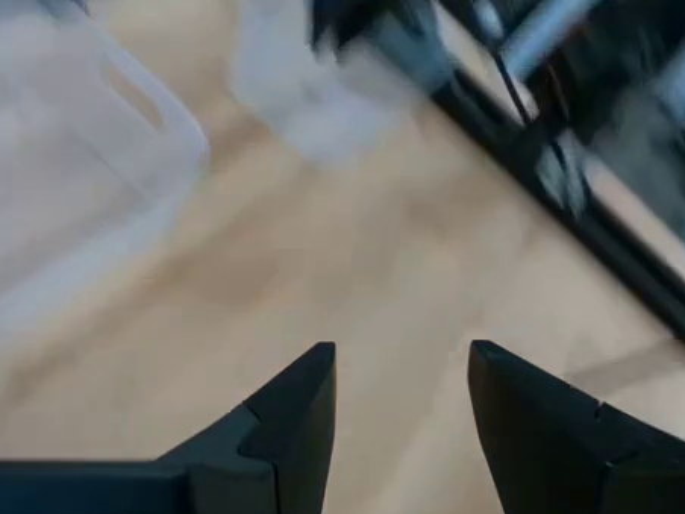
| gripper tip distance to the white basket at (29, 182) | 295 mm |
